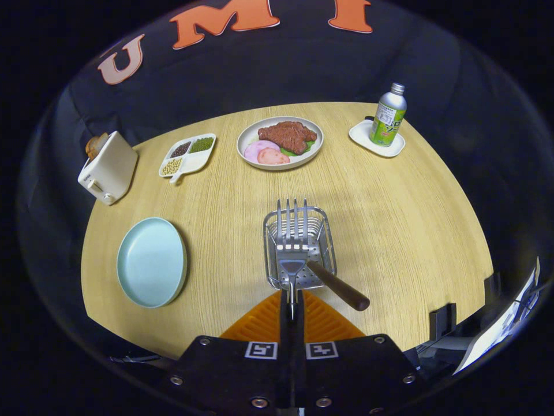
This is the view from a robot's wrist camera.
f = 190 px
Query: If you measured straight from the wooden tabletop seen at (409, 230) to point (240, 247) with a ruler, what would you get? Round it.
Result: 30cm.
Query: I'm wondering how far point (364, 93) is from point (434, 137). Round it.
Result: 41cm.
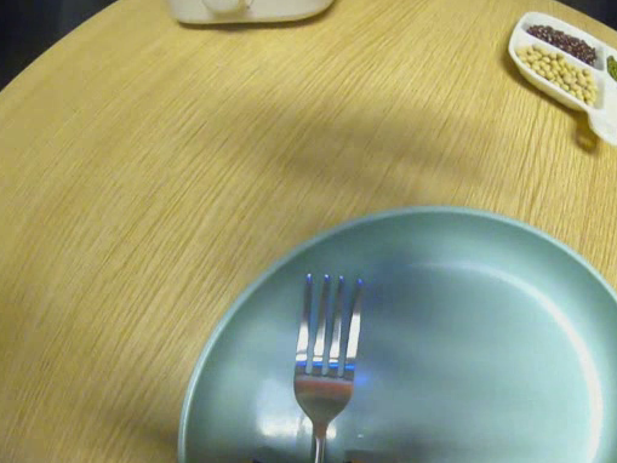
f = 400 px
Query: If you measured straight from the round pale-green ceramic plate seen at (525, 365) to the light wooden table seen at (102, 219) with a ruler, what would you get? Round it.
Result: 24cm.
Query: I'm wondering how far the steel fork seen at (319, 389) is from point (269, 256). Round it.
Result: 8cm.
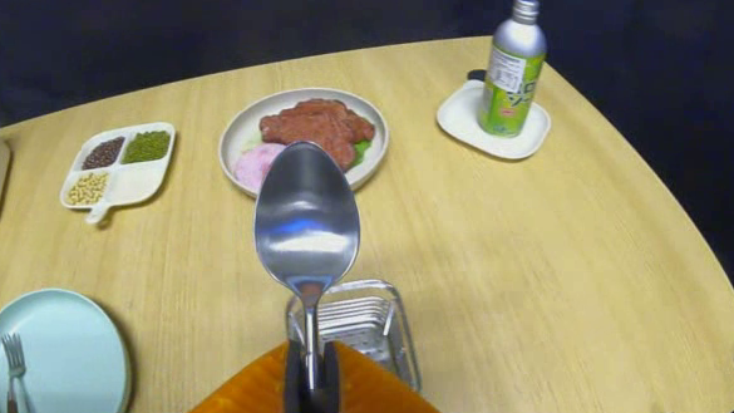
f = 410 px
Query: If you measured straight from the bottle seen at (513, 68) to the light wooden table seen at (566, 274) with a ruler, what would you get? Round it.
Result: 24cm.
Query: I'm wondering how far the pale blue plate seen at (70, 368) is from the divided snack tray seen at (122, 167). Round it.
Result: 31cm.
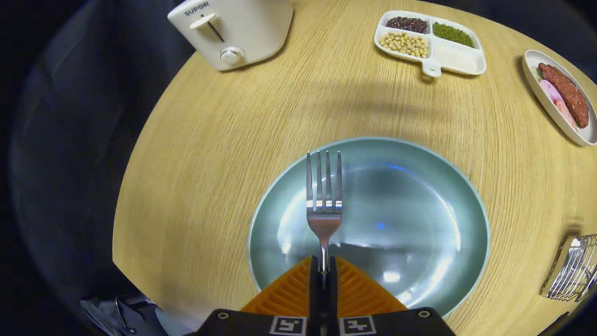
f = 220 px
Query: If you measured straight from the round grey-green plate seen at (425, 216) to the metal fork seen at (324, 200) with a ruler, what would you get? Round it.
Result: 10cm.
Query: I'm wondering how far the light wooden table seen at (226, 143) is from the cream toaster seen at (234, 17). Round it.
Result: 20cm.
